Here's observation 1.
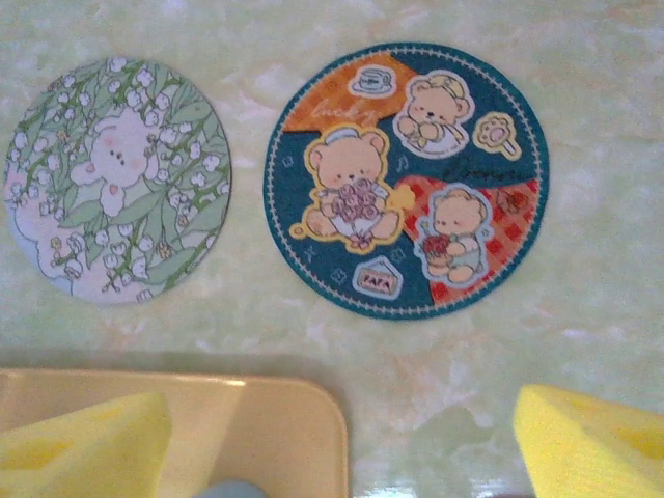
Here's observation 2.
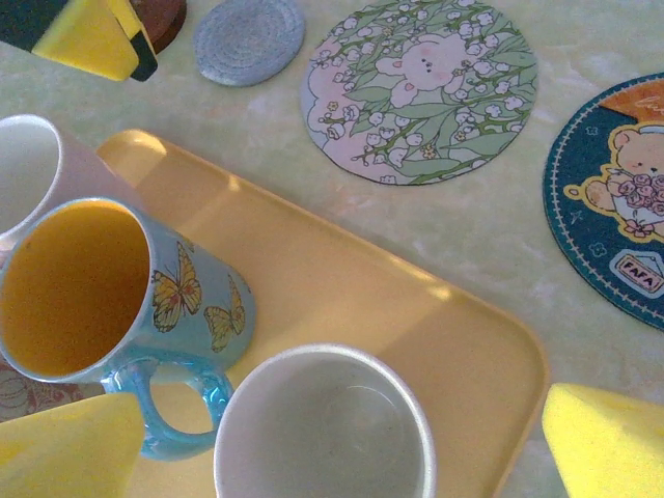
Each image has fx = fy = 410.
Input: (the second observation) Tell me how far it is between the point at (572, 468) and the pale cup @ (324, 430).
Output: 0.176 meters
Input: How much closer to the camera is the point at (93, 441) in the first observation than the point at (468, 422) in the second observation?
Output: 0.160 meters
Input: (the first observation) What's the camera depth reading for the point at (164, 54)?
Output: 0.291 meters
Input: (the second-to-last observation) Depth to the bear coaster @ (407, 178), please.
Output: 0.262 meters
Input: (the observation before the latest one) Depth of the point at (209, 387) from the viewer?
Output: 0.274 meters
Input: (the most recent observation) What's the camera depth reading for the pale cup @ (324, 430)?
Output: 0.238 meters
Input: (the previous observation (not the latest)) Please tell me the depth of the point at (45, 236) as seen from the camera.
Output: 0.298 meters
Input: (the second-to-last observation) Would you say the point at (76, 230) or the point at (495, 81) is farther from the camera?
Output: The point at (76, 230)
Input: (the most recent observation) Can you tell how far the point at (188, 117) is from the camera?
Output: 0.352 meters
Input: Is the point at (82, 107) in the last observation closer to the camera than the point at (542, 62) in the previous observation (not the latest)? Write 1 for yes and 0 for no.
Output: 0
